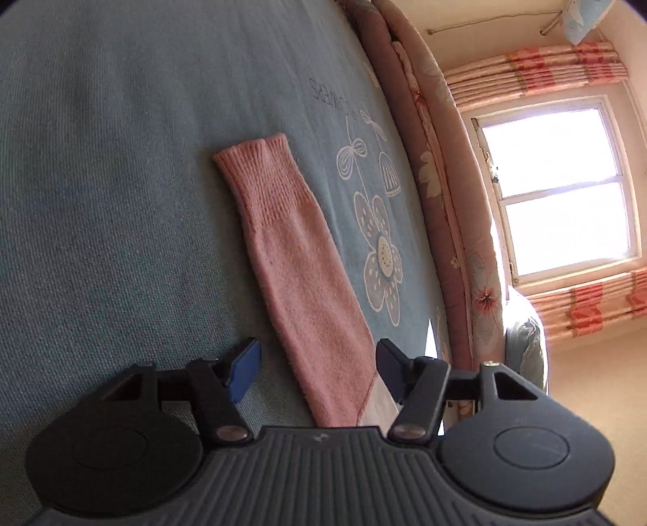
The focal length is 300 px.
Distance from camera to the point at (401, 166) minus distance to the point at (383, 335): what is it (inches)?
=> 12.8 inches, approximately.
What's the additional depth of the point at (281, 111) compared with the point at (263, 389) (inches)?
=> Approximately 2.8 inches.
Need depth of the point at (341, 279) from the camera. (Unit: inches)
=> I'd say 9.5 inches.
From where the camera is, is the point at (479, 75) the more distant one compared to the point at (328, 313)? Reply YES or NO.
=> YES
